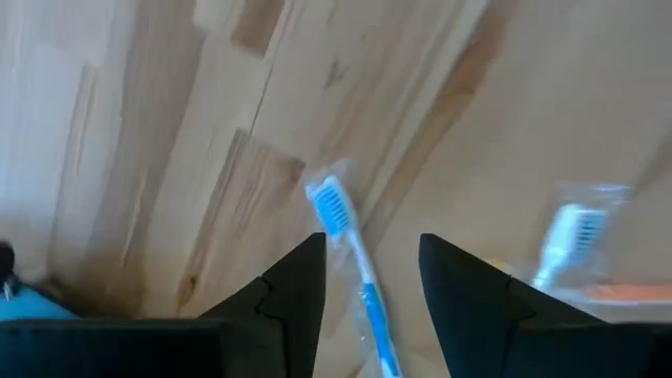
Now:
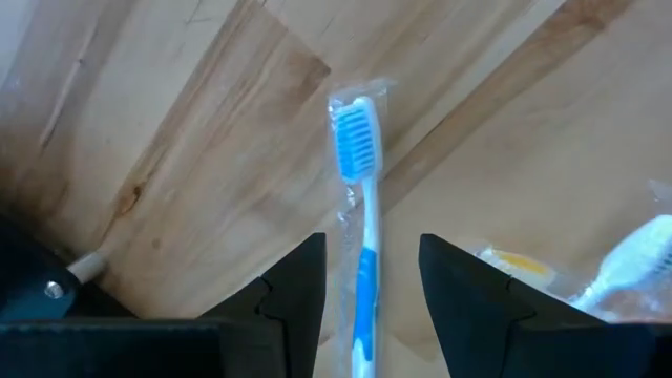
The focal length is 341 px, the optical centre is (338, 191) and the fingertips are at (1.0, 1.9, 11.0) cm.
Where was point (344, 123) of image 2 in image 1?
[322, 197]
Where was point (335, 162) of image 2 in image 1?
[322, 226]
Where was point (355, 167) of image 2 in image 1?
[337, 225]
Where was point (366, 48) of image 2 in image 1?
[326, 142]
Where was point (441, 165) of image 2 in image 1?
[400, 208]
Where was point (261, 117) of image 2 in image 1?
[266, 209]
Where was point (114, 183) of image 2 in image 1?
[175, 280]
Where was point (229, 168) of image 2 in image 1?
[252, 250]
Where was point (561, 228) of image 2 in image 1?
[503, 232]
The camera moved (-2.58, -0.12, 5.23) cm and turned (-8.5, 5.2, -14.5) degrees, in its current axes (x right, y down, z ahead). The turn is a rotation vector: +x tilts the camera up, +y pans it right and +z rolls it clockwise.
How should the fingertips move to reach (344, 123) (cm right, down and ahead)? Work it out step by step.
In image 1: (322, 197)
Lens distortion: small
Corrected for the turn = (322, 197) rotated by (8.5, -5.2, 14.5) degrees = (296, 138)
Disparity in x = 296 − 344 = -48 px
Pixels from centre = 296 − 338 = -42 px
Depth = (focal length × move right − pixels from centre × move ahead) / disparity = (341 × (-2.58) − (-42) × 5.23) / (-48) = (-879.78 − (-219.66)) / (-48) = -660.12 / (-48) = 13.8 cm
Right of the camera = (x − centre x) × depth / focal length = (344 − 338) × 13.8 / 341 = 0.2 cm
Down from the camera = (y − centre y) × depth / focal length = (123 − 191) × 13.8 / 341 = -2.8 cm
Offset = (right, down, depth) − fingertips = (0.2, -2.8, 13.8) − (1.0, 1.9, 11.0) = (-0.8, -4.7, 2.8) cm
Would closing now pinch that exact spot? no
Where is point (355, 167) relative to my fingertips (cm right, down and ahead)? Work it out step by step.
In image 1: (337, 225)
Lens distortion: small
Corrected for the turn = (337, 225) rotated by (8.5, -5.2, 14.5) degrees = (304, 170)
Disparity in x = 304 − 355 = -51 px
Pixels from centre = 304 − 338 = -34 px
Depth = (focal length × move right − pixels from centre × move ahead) / disparity = (341 × (-2.58) − (-34) × 5.23) / (-51) = (-879.78 − (-177.82)) / (-51) = -701.96 / (-51) = 13.8 cm
Right of the camera = (x − centre x) × depth / focal length = (355 − 338) × 13.8 / 341 = 0.7 cm
Down from the camera = (y − centre y) × depth / focal length = (167 − 191) × 13.8 / 341 = -1.0 cm
Offset = (right, down, depth) − fingertips = (0.7, -1.0, 13.8) − (1.0, 1.9, 11.0) = (-0.3, -2.9, 2.8) cm
Would closing now pinch that exact spot? no
